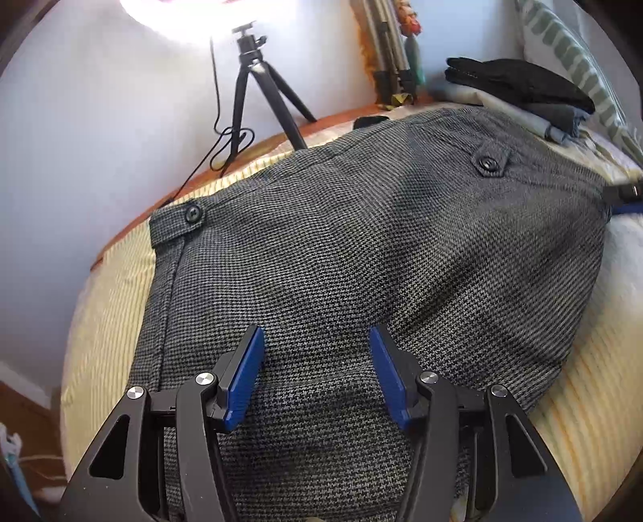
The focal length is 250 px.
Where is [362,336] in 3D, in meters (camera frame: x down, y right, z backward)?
(0.036, 0.023, -0.119)

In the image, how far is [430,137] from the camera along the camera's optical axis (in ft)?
0.594

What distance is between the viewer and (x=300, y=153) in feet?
0.666

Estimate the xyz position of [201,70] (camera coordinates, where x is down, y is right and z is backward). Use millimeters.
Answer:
(-281, -167, -241)

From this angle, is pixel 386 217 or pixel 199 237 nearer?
pixel 386 217

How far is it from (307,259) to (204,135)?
1.029ft

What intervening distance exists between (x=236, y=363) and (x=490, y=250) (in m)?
0.130

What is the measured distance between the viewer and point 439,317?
0.108m

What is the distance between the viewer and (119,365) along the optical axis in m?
0.145

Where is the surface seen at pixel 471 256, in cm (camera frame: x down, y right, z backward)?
(-0.4, 7.8, -10.9)

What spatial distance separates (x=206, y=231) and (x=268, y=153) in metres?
0.169

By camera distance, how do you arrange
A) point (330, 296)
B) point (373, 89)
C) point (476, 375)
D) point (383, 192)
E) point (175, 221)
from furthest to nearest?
1. point (373, 89)
2. point (175, 221)
3. point (383, 192)
4. point (330, 296)
5. point (476, 375)

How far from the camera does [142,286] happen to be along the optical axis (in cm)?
20.1

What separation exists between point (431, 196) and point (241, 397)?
0.510 feet

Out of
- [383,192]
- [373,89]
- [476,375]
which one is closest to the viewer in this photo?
[476,375]

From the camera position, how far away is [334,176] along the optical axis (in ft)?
0.600

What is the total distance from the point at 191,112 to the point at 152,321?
12.43 inches

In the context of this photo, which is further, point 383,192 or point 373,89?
point 373,89

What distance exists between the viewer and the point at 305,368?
0.112 meters

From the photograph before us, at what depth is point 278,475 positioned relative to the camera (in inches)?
3.17

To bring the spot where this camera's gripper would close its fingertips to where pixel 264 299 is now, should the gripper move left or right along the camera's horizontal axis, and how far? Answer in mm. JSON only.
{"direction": "left", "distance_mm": 30}

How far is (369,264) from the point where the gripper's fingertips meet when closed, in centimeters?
4.5

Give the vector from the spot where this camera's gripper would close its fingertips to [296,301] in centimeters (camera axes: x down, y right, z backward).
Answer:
(-1.5, -1.1, -0.1)

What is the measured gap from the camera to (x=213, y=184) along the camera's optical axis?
277 millimetres

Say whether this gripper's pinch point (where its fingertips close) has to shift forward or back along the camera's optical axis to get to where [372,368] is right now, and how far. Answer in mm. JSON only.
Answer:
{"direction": "back", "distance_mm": 25}

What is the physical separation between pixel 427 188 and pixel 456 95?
331 mm

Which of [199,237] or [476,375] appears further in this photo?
[199,237]
